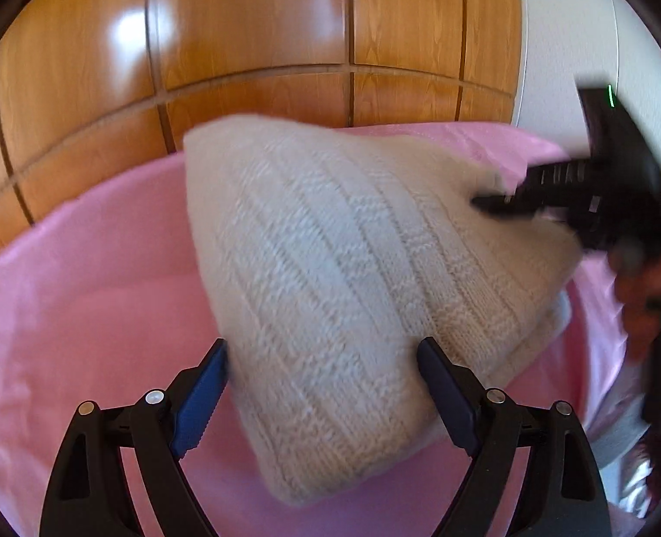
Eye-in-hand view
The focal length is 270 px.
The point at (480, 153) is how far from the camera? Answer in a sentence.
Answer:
The distance from the camera to the point at (480, 153) is 42 centimeters.
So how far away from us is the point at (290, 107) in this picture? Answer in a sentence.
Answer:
The point at (290, 107) is at a depth of 47 centimeters.
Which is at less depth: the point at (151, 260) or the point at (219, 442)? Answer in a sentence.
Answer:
Comparing the point at (151, 260) with the point at (219, 442), the nearer to the camera is the point at (219, 442).
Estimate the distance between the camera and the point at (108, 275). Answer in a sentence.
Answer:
Looking through the camera, the point at (108, 275) is about 19 centimeters away.
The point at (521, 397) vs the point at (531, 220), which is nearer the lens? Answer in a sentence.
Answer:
Between the point at (521, 397) and the point at (531, 220), the lens is nearest to the point at (521, 397).
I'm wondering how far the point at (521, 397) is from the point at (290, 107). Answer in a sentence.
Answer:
The estimated distance from the point at (521, 397) to the point at (290, 107) is 57 centimeters.
